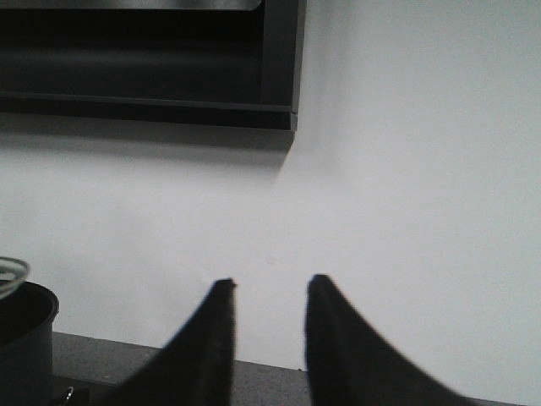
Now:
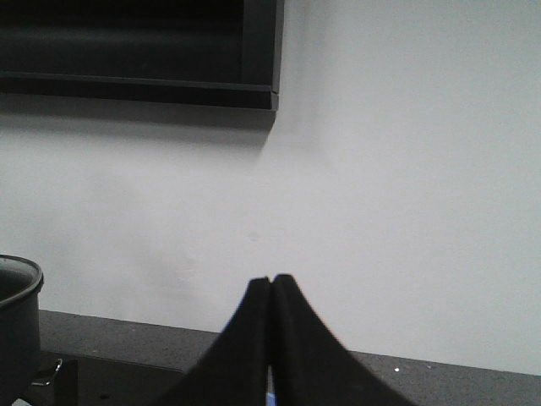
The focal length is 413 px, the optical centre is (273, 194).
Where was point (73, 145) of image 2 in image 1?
[90, 165]
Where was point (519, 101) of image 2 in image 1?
out of view
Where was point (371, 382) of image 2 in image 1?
on the gripper
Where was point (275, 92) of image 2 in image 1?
[295, 112]
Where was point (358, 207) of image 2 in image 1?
[380, 230]
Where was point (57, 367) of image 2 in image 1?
[68, 395]
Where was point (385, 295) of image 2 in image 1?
[409, 323]
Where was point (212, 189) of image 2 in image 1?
[229, 211]
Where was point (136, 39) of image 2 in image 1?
[155, 60]
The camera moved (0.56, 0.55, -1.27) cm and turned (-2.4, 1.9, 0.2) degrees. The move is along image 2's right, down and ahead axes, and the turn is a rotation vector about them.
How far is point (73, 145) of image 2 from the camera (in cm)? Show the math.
In image 1: (90, 165)
Lens distortion: small
Corrected for the turn = (90, 165) rotated by (2.4, -1.9, -0.2) degrees = (72, 148)
Shift in y = 148 − 145 = 3 px, too small to triangulate
Depth by eye ≈ 55.6 cm
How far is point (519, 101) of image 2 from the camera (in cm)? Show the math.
In image 1: out of view, so can't triangulate
Depth by eye ≈ 49.6 cm
